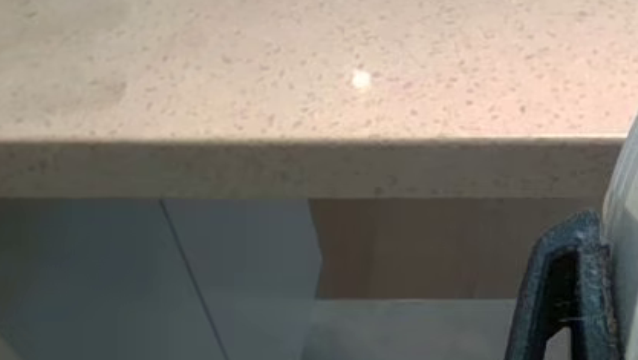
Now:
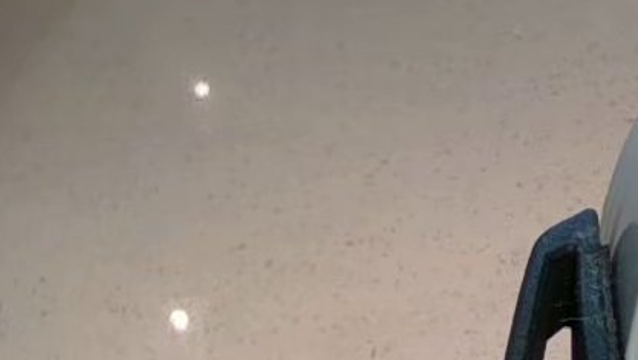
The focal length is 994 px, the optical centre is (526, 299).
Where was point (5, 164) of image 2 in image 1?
out of view
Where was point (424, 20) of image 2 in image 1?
out of view
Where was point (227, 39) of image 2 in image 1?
out of view
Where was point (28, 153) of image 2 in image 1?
out of view
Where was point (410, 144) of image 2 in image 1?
out of view
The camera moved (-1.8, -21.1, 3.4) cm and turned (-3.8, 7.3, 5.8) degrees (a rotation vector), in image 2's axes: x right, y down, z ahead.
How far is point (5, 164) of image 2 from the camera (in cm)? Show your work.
In image 1: out of view, so can't triangulate
Depth ≈ 53.3 cm
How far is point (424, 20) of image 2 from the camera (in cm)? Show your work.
In image 1: out of view, so can't triangulate
Depth ≈ 61.4 cm
